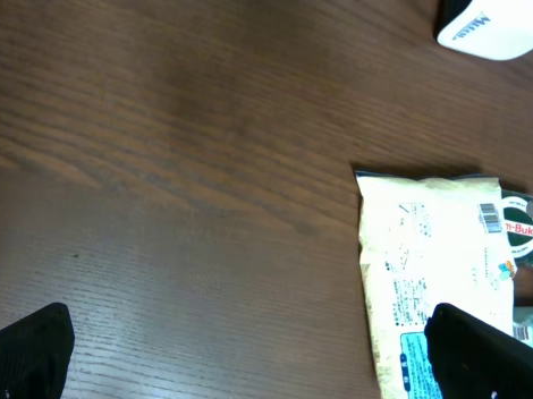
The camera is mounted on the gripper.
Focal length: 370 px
**Along the approach direction, how far is the green packet @ (x=524, y=208) past the fingertips?**
225mm

**What's the lateral misalignment of the green packet @ (x=524, y=208) relative to the jaws?**
right by 254mm

